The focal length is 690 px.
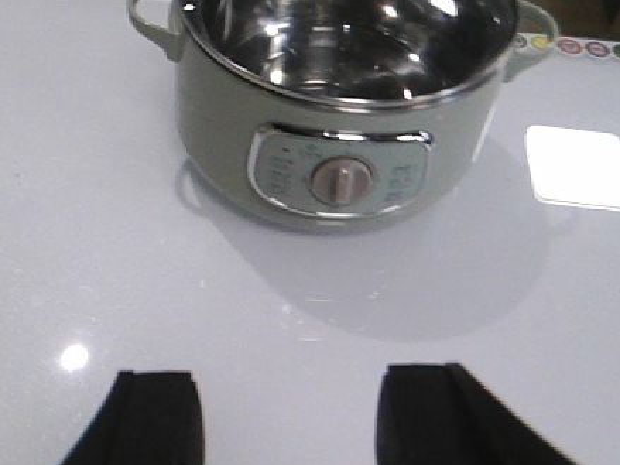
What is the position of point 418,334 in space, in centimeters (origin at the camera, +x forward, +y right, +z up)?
(49.0, 7.6, -7.1)

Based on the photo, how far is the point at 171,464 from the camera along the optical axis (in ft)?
0.285

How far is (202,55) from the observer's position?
443mm

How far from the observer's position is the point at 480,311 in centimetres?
50.9

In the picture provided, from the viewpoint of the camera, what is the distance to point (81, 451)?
0.090 m

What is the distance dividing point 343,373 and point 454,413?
36.8 cm

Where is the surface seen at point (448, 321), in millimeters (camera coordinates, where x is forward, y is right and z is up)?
(500, 98, -63)

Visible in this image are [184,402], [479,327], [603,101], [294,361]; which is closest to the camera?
[184,402]

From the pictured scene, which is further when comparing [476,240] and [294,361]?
[476,240]

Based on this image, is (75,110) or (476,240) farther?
(75,110)

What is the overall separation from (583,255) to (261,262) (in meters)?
0.251

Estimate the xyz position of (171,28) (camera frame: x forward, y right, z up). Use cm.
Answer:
(48.1, -9.6, 14.2)

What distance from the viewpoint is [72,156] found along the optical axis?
0.561 m

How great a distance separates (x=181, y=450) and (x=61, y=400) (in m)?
0.373

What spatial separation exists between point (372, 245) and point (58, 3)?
41.0 cm

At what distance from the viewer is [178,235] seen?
0.521 meters

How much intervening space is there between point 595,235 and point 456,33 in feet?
0.655

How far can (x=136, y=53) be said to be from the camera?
25.67 inches

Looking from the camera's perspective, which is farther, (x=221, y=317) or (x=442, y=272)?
(x=442, y=272)

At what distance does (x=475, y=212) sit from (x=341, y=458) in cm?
24.1

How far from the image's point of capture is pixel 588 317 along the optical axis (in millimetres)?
517

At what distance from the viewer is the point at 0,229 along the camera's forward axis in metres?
0.506

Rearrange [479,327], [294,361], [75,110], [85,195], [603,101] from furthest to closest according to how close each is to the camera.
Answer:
[603,101] → [75,110] → [85,195] → [479,327] → [294,361]
